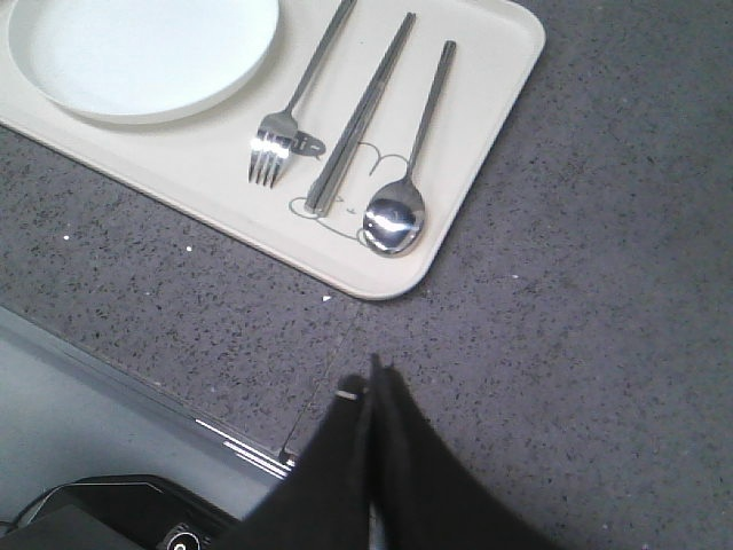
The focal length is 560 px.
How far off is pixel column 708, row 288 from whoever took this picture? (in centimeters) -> 33.6 cm
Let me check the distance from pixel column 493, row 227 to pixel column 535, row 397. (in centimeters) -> 10.5 cm
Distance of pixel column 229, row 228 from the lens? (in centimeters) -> 33.8 cm
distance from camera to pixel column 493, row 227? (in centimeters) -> 35.1 cm
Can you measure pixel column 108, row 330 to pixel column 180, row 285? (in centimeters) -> 4.4 cm
